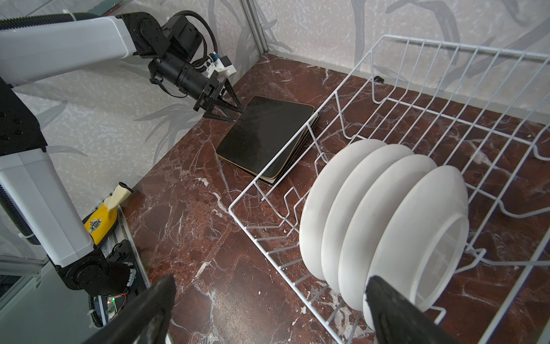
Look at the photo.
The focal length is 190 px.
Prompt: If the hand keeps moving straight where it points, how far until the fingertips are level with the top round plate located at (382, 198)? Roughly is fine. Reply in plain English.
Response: In the gripper's forward direction, the gap from the tips to the top round plate located at (382, 198) measures 10 cm.

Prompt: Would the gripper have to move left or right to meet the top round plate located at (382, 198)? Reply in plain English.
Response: To line up with the top round plate located at (382, 198), the gripper must shift right.

